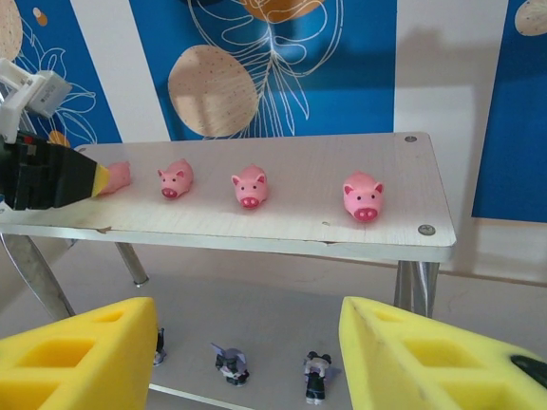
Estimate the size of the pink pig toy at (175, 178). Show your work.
True size ≈ 3.7 cm
Edge pixels: (161, 186), (192, 171)
Apparent size = √((192 - 161)² + (186 - 171)²) = 34 px
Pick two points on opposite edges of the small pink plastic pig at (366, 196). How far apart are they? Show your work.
True size ≈ 3.1 cm
Edge pixels: (344, 196), (383, 196)
Apparent size = 383 - 344 = 39 px
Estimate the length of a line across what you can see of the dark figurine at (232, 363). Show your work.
True size ≈ 3.9 cm
Edge pixels: (217, 367), (245, 360)
Apparent size = √((245 - 217)² + (367 - 360)²) = 29 px
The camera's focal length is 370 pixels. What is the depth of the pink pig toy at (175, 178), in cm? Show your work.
Depth = focal length × true size / apparent size = 370 × 3.7 / 34 = 40.3 cm
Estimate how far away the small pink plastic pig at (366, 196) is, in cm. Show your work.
Depth = focal length × true size / apparent size = 370 × 3.1 / 39 = 29.4 cm
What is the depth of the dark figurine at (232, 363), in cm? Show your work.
Depth = focal length × true size / apparent size = 370 × 3.9 / 29 = 49.8 cm
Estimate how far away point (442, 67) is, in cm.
51.1
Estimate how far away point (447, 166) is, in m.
0.583
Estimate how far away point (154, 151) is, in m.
0.515
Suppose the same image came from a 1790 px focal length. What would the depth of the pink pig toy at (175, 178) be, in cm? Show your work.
Depth = focal length × true size / apparent size = 1790 × 3.7 / 34 = 194.8 cm
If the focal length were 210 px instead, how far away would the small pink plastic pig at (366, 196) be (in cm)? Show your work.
Depth = focal length × true size / apparent size = 210 × 3.1 / 39 = 16.7 cm
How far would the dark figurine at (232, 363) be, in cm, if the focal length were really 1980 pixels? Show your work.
Depth = focal length × true size / apparent size = 1980 × 3.9 / 29 = 266.3 cm
